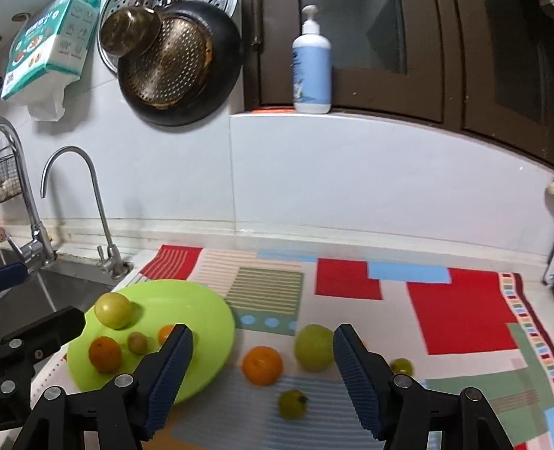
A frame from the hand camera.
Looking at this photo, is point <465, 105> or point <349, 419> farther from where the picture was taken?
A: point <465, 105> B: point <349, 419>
A
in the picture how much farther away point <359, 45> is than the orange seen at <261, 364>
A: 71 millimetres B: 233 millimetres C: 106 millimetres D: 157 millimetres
D
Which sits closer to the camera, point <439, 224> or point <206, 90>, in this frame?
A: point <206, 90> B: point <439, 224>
A
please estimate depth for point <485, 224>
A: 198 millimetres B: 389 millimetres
B
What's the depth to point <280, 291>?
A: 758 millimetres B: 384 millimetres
B
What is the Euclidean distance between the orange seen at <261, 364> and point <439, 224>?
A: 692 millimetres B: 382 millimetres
B
